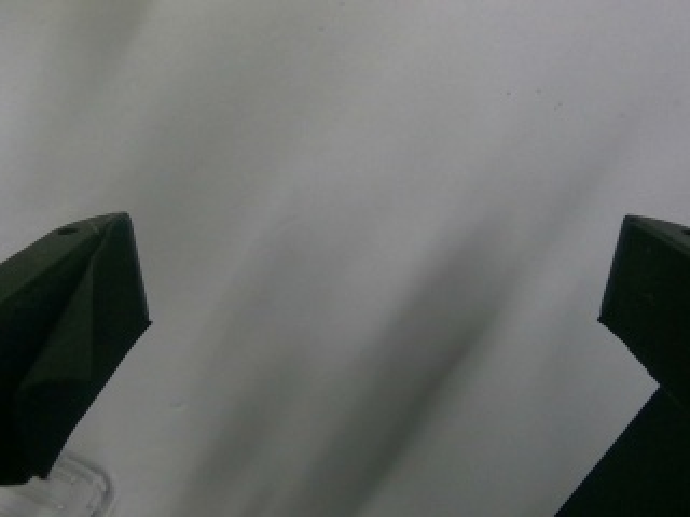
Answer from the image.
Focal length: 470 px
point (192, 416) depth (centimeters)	13.6
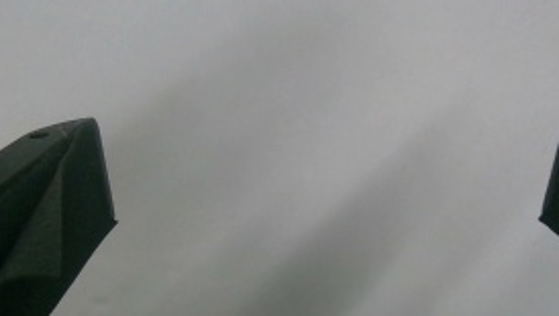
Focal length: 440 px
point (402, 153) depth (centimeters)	15.0
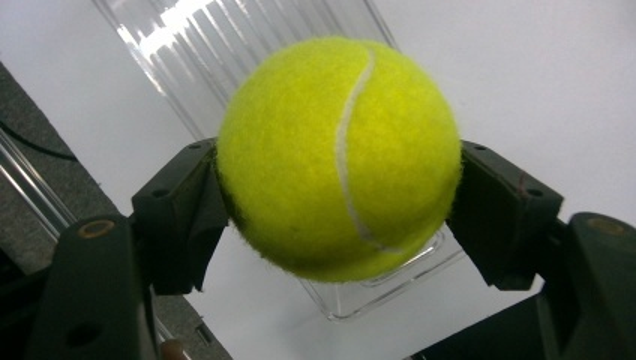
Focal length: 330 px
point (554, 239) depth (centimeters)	6.4
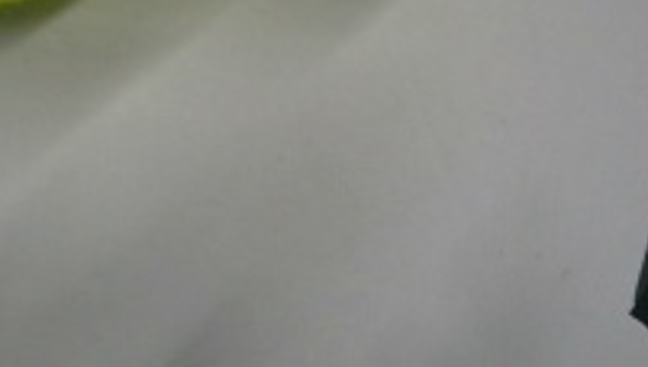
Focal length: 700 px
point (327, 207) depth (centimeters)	14.9
